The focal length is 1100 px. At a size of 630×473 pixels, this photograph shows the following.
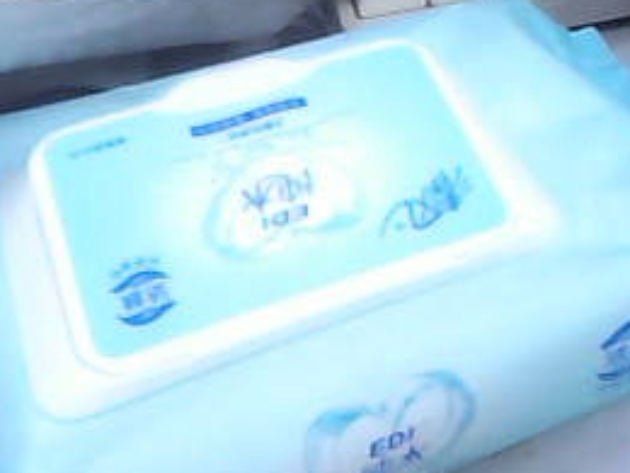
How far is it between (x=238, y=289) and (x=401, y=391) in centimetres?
3.9

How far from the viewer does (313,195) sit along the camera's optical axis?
24.6 cm

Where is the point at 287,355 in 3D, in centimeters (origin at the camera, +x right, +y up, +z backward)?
(-0.5, -2.2, -21.7)

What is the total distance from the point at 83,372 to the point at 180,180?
0.169 ft

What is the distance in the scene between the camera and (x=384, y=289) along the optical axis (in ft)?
0.740

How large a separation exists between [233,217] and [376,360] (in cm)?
4.7

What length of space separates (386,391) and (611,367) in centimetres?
5.0

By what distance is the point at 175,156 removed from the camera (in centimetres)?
25.6

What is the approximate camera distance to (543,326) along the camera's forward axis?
0.221 m

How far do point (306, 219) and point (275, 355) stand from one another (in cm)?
3.5

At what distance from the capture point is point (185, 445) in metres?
0.208

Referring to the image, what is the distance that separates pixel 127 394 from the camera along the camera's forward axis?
0.700ft

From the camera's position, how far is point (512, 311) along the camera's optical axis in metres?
0.221

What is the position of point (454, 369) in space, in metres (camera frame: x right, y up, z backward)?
(0.027, -0.026, -0.217)

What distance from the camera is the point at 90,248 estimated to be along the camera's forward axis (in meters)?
0.237

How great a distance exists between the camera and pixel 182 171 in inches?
9.94

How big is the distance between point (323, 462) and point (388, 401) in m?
0.016

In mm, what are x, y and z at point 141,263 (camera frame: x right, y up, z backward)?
(-34, -5, -233)
